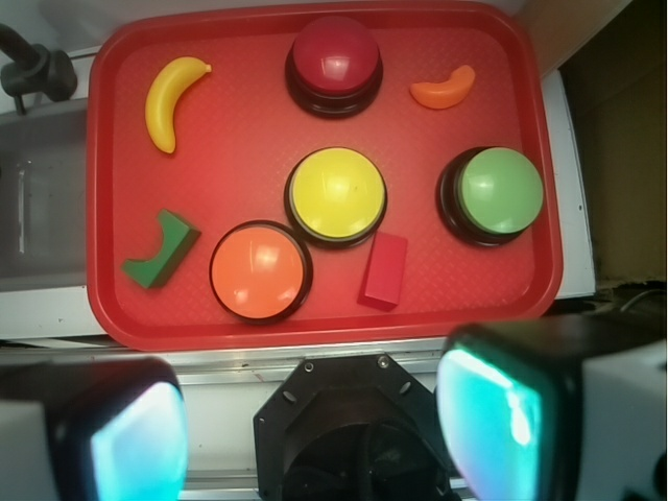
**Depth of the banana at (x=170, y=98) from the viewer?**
That's 28.9 cm.

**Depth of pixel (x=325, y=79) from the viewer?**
That's 27.9 cm.

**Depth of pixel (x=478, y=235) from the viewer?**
That's 28.5 cm.

